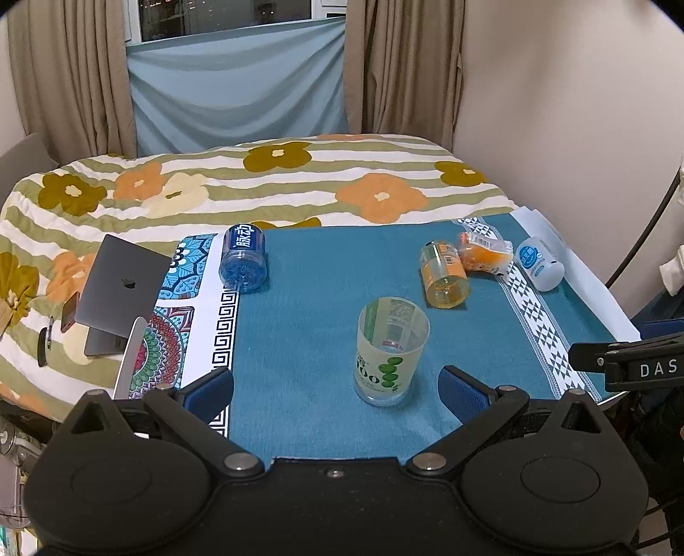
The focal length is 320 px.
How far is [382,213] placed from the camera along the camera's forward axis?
2.977 ft

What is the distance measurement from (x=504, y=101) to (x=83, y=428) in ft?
4.76

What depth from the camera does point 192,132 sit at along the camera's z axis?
4.538 feet

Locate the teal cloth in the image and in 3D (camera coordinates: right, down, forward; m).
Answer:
[308,300], at (-0.035, 0.003, 0.430)

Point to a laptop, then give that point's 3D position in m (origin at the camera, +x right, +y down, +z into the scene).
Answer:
(116, 291), at (-0.488, -0.014, 0.592)

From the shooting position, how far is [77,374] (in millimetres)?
538

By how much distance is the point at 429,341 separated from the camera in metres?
0.38

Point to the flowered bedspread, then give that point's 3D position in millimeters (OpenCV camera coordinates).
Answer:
[278,184], at (-186, -374, 999)

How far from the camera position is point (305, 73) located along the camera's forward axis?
4.246 feet

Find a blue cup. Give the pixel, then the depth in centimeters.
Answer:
(244,259), 40.2 centimeters

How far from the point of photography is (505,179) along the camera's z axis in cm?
113.4

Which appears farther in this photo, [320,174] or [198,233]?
[320,174]

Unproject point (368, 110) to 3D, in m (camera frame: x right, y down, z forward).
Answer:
(0.173, -0.951, 1.421)

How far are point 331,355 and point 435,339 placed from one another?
0.13 meters

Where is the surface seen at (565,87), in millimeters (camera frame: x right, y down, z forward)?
(756, -688, 659)

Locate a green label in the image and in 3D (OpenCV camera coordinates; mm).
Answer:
(389,369), at (47, 62, 269)

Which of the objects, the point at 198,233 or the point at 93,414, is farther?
the point at 198,233

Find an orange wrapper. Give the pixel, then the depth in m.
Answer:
(485, 252), 0.429 m

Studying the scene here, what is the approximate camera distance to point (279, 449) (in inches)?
11.52

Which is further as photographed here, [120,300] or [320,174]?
[320,174]

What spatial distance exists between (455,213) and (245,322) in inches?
28.62

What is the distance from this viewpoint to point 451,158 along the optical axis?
1208mm

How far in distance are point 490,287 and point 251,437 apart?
39.1 centimetres
